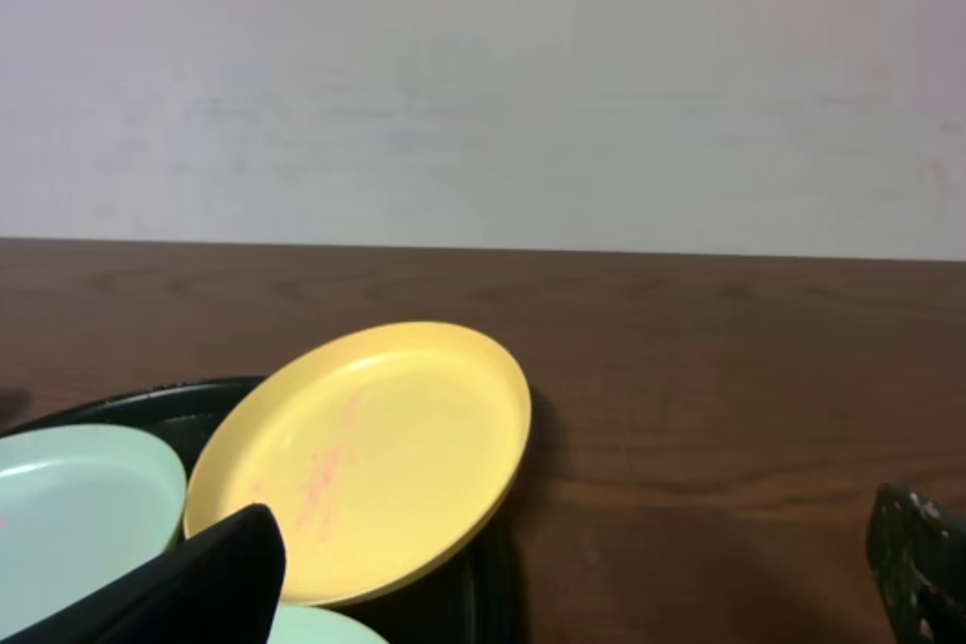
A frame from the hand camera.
The gap between the jaw tips and the yellow plate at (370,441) is about 27 centimeters.
